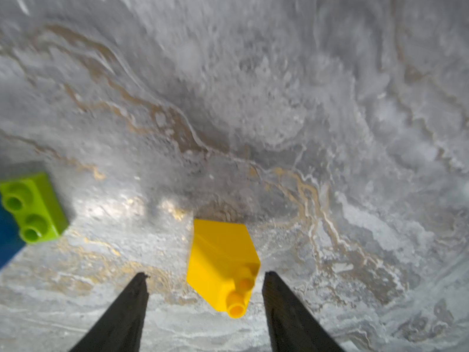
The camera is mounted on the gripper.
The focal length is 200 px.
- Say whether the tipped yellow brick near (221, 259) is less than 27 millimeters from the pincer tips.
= yes
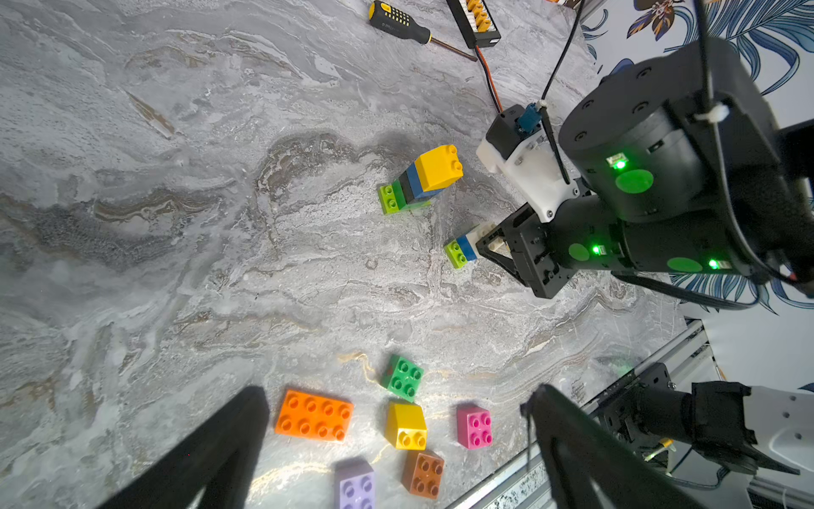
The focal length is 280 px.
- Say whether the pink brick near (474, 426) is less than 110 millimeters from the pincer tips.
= no
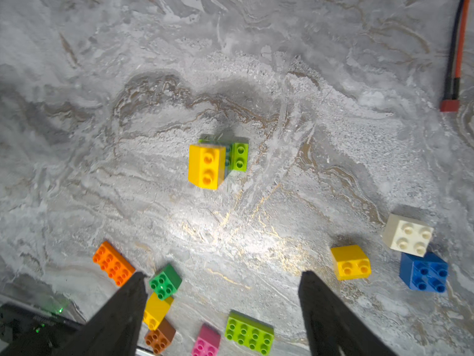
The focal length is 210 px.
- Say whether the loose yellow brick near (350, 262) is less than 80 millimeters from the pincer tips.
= no
